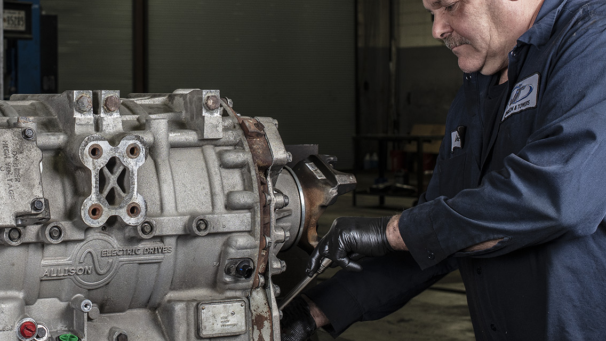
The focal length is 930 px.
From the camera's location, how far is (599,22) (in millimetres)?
1470

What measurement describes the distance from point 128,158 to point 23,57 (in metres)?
4.25

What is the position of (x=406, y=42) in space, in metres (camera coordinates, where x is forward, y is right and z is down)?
(11.45, 1.26, -1.56)

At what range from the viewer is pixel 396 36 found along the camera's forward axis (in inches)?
455

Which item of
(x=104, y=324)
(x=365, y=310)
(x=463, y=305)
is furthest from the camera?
(x=463, y=305)

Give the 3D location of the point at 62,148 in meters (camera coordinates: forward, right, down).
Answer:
(1.39, -0.37, -0.03)

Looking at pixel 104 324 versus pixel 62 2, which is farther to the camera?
pixel 62 2

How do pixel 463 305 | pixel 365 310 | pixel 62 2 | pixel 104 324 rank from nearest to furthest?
pixel 104 324 → pixel 365 310 → pixel 463 305 → pixel 62 2

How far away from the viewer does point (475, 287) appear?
1.67m

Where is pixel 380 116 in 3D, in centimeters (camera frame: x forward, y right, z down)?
(1205, 99, -70)

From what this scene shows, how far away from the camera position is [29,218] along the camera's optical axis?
1291mm

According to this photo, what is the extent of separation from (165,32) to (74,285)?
371 inches

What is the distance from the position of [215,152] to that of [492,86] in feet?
1.79

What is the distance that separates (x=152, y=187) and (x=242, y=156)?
0.16 metres

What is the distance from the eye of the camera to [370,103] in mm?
12036

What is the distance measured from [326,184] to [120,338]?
1.56 feet

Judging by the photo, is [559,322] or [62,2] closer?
[559,322]

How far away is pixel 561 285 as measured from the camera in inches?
57.3

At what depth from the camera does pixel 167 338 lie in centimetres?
147

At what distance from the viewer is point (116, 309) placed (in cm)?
146

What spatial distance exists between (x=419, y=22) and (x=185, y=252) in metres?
10.1

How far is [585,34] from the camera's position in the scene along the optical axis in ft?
4.78

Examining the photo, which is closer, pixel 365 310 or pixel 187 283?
pixel 187 283
